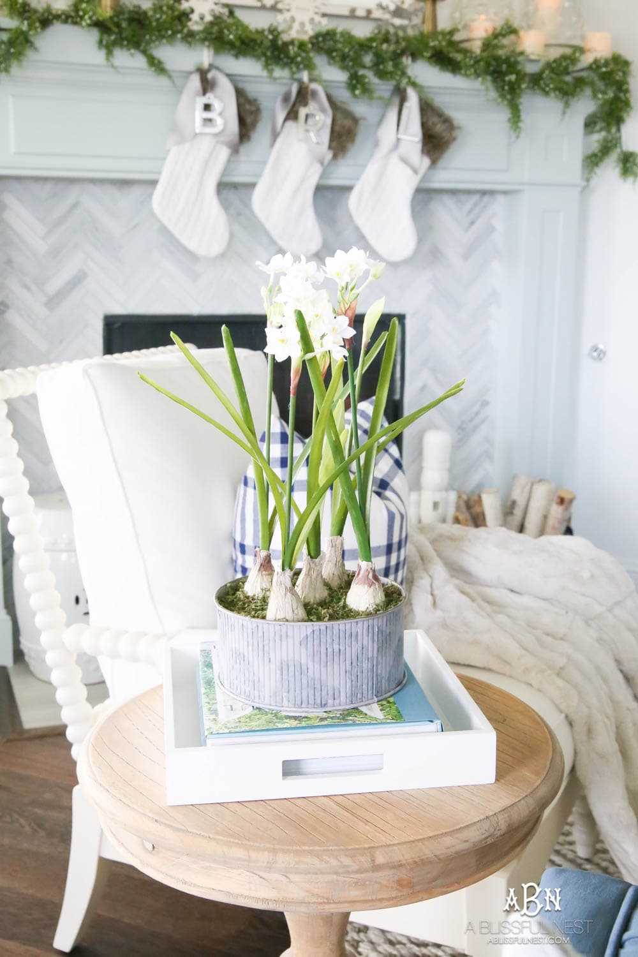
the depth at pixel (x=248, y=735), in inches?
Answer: Roughly 68.9 in
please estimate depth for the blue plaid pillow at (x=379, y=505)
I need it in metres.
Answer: Roughly 2.503 m
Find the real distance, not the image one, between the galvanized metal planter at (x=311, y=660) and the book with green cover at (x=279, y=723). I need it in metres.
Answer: Roughly 0.088 m
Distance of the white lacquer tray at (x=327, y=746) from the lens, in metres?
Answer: Roughly 1.739 m
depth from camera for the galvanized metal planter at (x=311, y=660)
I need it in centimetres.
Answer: Roughly 178.5 cm
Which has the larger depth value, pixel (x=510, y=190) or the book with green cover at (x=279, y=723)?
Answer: Pixel (x=510, y=190)
